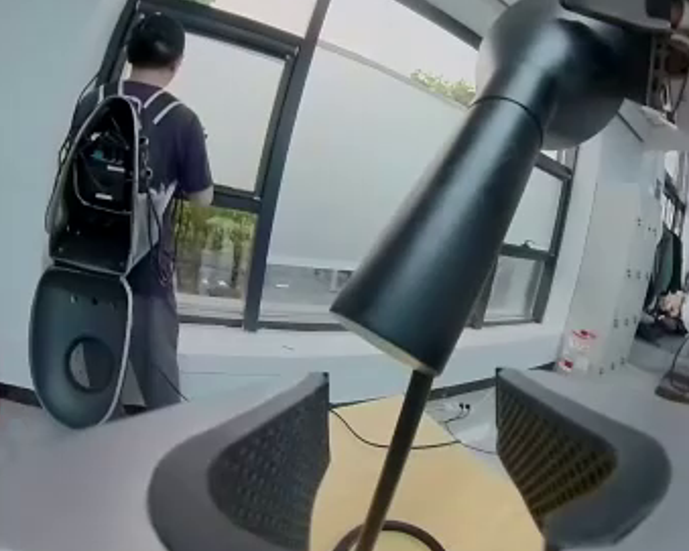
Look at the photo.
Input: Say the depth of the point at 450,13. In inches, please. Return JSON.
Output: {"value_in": 58.4}
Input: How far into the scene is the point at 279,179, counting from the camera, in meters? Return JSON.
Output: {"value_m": 1.512}
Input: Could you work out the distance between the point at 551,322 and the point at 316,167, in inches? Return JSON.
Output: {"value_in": 97.4}
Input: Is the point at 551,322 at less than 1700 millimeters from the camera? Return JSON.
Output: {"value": false}
